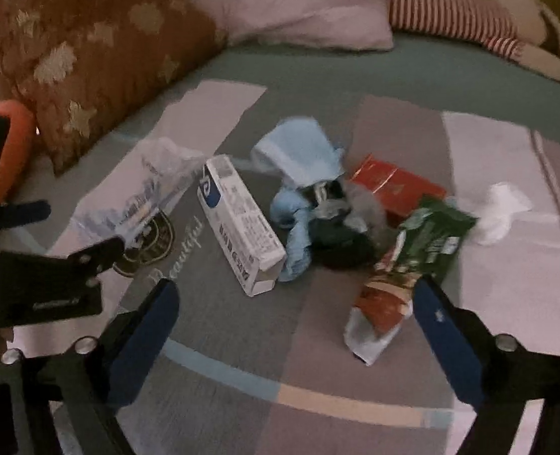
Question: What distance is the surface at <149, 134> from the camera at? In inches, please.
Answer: 15.6 in.

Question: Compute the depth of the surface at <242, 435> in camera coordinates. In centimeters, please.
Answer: 16.9 cm.

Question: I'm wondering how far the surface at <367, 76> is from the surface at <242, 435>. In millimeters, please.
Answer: 533 mm.

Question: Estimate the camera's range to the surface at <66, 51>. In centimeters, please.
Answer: 31.9 cm.

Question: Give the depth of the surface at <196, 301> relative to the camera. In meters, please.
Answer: 0.237 m.

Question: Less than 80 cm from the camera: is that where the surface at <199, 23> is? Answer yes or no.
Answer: Yes.

